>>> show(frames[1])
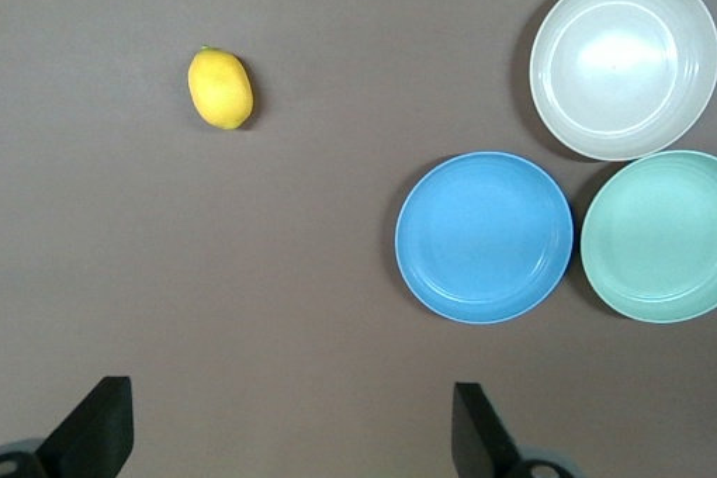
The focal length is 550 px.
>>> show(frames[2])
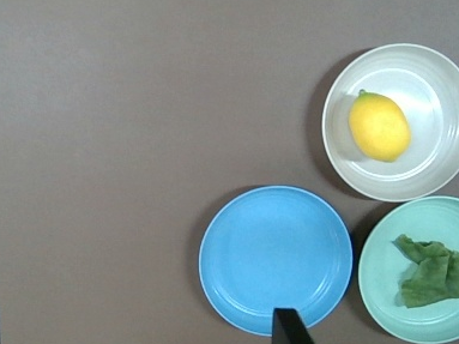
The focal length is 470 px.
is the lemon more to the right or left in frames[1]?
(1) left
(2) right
(1) left
